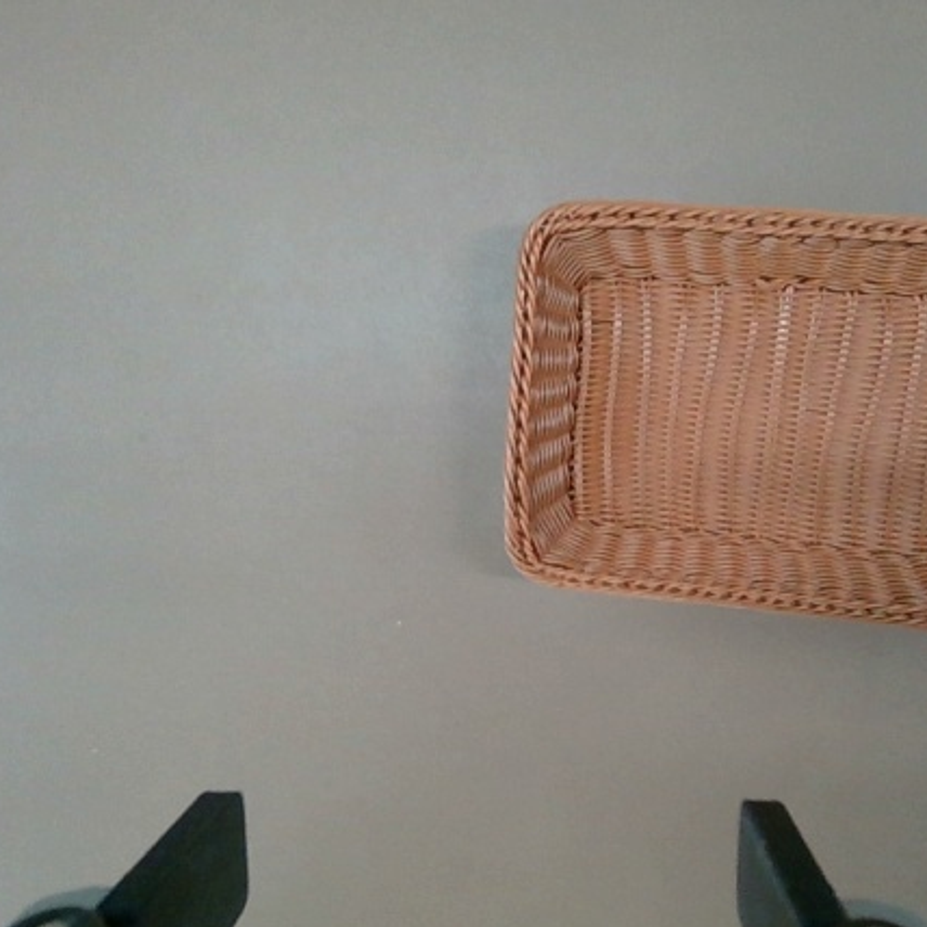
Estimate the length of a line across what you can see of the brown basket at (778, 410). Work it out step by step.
True size: about 24.4 cm
Opposite edges: (788, 608), (814, 213)
Size in pixels = sqrt((814 - 788)^2 + (608 - 213)^2) = 396 px
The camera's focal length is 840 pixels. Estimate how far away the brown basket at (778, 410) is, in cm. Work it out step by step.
Distance = focal length * true size / size in pixels = 840 * 24.4 / 396 = 51.8 cm
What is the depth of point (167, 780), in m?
0.71
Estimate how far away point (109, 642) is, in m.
0.69
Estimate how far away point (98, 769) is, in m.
0.72
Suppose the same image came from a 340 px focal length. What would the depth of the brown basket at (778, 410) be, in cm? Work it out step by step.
Distance = focal length * true size / size in pixels = 340 * 24.4 / 396 = 20.9 cm
